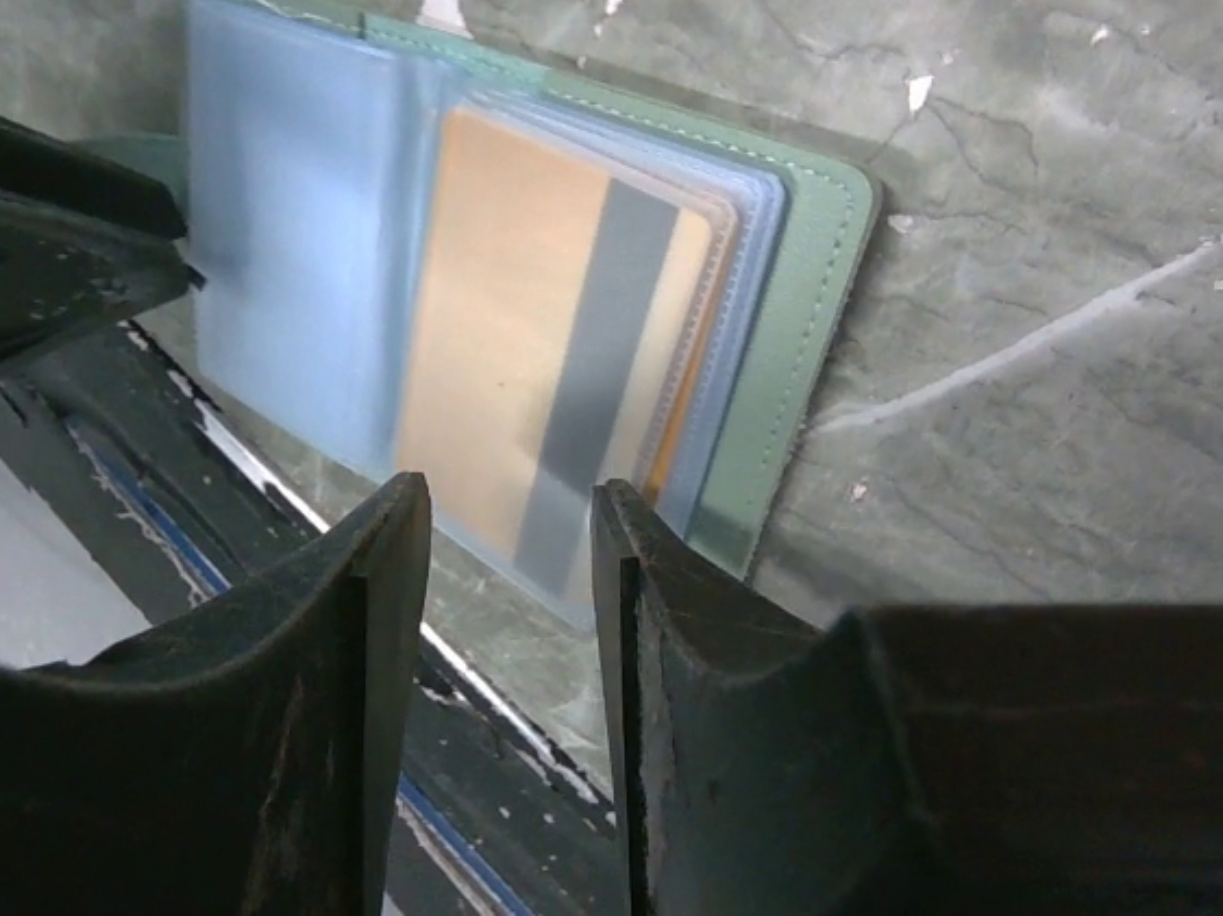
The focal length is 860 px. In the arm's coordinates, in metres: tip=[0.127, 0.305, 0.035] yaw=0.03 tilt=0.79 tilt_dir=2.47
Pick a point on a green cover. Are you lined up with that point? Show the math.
Green cover: pixel (834, 199)
Where the gripper would land, going straight down: (579, 450)
Error right in the image ≈ 0.040 m
Error up in the image ≈ 0.051 m
Image right, in the arm's axes = (cos(yaw), sin(yaw)) = (cos(0.03), sin(0.03)) = (1.000, 0.030)
Image up, in the arm's axes = (-sin(yaw), cos(yaw)) = (-0.030, 1.000)
Move = error right × image right + error up × image up = 0.040 × (1.000, 0.030) + 0.051 × (-0.030, 1.000) = (0.038, 0.052) m
Target = tip + move = (0.127, 0.305) + (0.038, 0.052) = (0.165, 0.357) m
Length of the move = √(0.038² + 0.052²) = 0.064 m
Lined up (within 0.02 m)? 0.064 ≥ 0.02, so no
